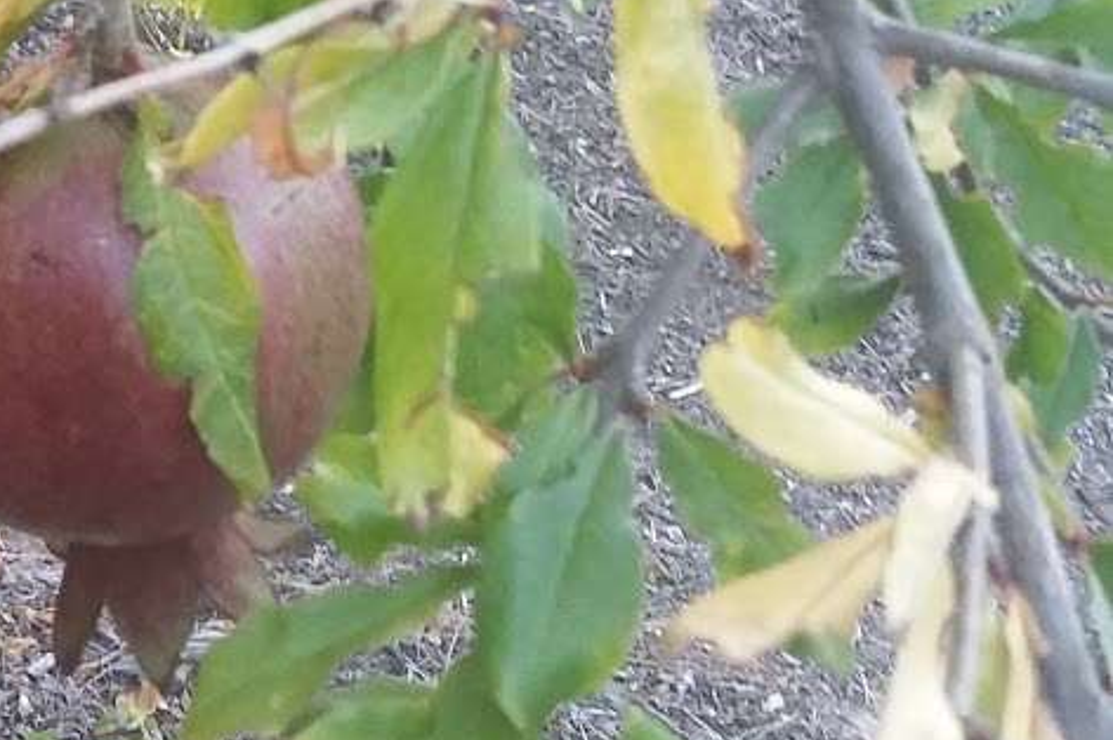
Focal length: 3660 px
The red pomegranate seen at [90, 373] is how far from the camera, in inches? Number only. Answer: 20
